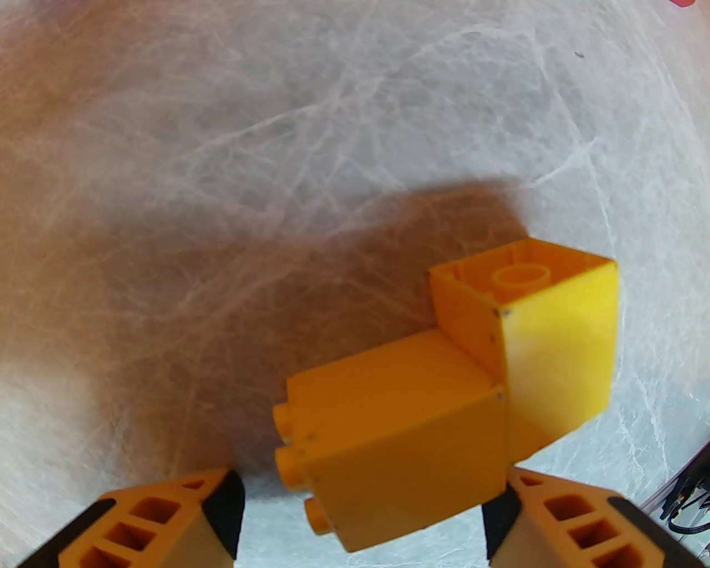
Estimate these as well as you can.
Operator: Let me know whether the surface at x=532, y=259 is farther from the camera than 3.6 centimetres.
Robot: yes
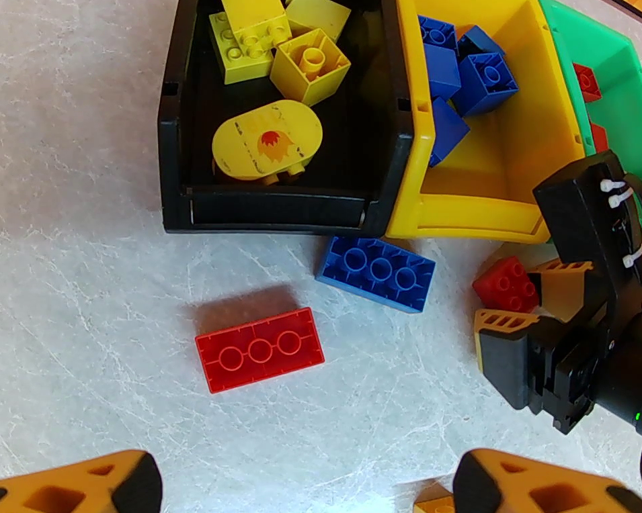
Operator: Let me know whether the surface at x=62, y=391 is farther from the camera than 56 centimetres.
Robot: no
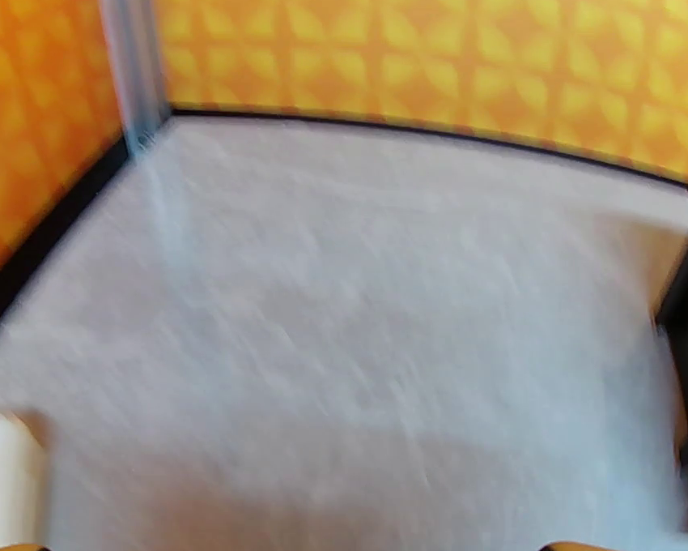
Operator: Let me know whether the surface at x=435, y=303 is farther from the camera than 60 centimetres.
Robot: no
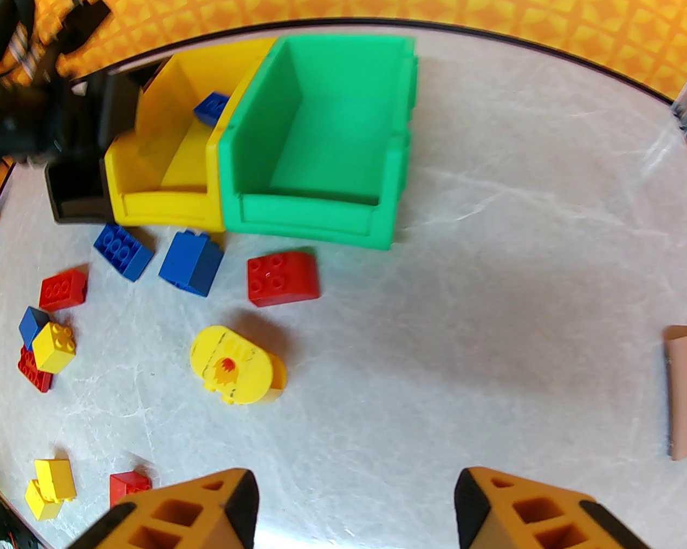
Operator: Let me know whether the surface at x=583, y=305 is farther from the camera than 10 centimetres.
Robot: yes
